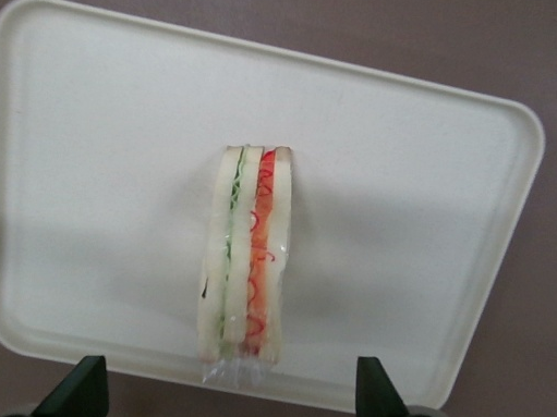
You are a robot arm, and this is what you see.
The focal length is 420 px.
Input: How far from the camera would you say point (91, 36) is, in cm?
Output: 28.0 cm.
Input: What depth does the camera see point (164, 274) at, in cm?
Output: 32.1 cm.
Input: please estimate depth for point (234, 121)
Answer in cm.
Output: 29.5 cm.
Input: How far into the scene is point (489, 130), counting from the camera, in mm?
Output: 300 mm.
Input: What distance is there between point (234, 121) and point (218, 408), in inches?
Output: 9.5 in.
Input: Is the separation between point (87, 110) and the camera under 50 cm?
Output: Yep.
